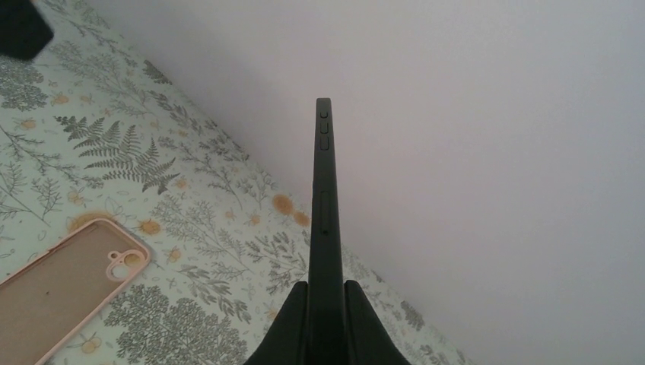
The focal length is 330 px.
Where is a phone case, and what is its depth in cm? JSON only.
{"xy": [59, 290], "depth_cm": 30.6}
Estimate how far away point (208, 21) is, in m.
0.482
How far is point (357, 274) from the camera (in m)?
0.556
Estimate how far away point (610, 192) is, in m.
0.383
